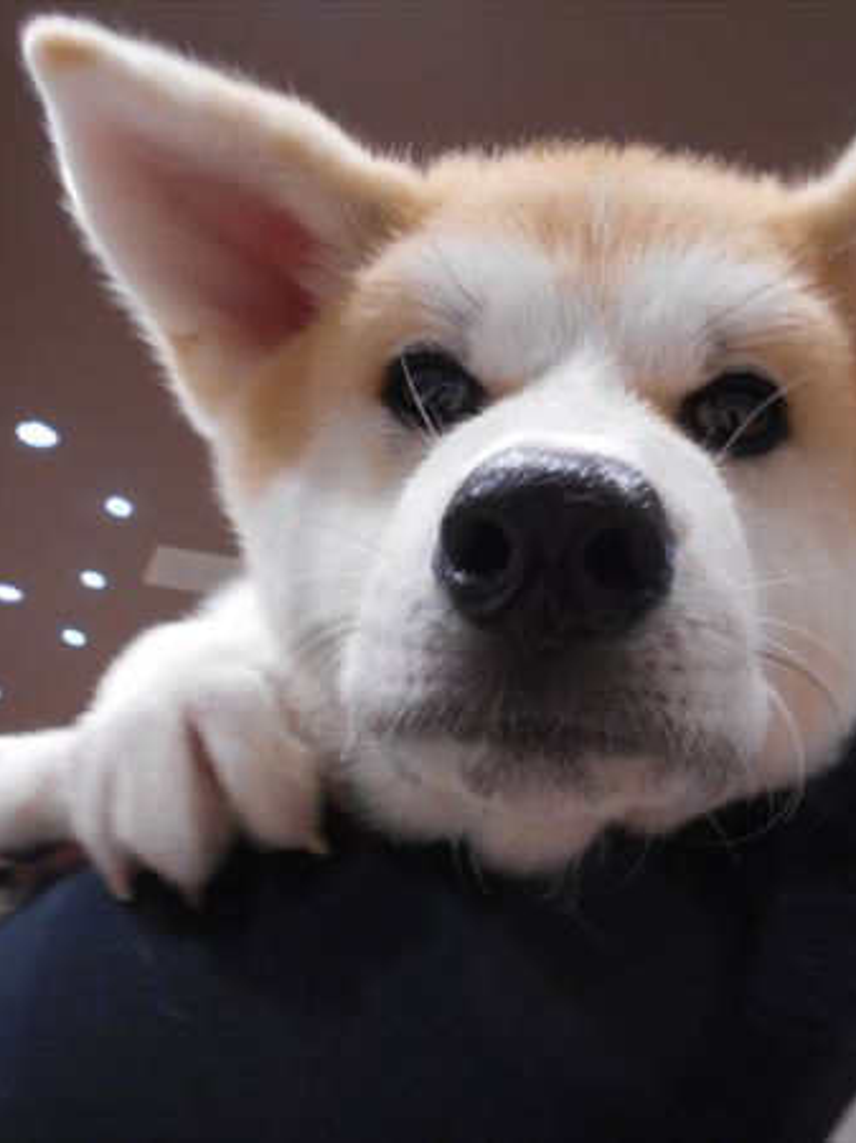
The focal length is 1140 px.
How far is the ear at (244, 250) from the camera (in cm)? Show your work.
Edges: (22, 31), (328, 305)
Physical size: about 10.4 cm
Apparent size = sqrt((328 - 22)^2 + (305 - 31)^2) = 411 px
Distance = focal length * physical size / apparent size = 1140 * 10.4 / 411 = 28.8 cm
